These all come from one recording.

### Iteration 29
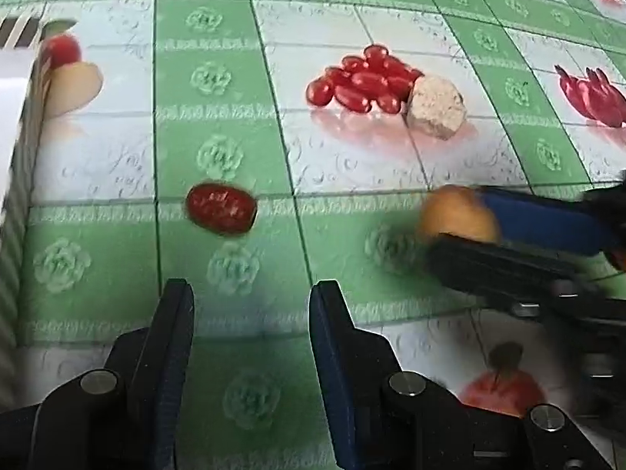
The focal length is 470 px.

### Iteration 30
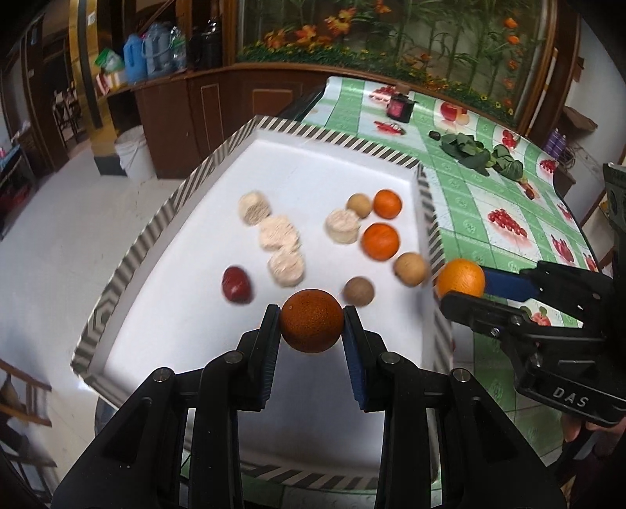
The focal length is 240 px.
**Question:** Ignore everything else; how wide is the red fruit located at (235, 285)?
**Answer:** 2.1 centimeters wide.

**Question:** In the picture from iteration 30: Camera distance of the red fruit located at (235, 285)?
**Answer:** 15.5 centimeters from the camera.

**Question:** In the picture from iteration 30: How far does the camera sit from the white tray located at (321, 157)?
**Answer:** That's 29.7 centimeters.

